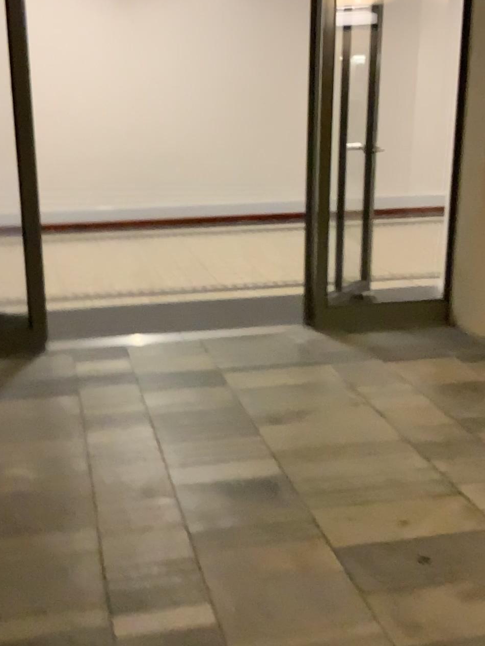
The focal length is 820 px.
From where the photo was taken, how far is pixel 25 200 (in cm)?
446

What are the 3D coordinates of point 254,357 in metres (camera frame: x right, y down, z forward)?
(0.07, 0.19, 4.60)

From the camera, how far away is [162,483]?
126 inches

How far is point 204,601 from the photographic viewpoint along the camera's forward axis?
2502 mm

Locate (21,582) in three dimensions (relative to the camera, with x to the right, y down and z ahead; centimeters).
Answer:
(-69, 81, 257)

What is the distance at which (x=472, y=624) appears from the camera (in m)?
2.42

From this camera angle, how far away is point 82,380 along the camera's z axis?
425cm

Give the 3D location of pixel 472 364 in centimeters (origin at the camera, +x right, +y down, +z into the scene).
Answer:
(124, 22, 450)

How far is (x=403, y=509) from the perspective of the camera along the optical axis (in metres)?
3.04

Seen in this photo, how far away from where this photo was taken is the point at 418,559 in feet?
8.96

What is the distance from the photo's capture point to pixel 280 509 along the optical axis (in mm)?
3023

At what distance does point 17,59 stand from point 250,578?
300cm

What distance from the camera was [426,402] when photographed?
3994 mm
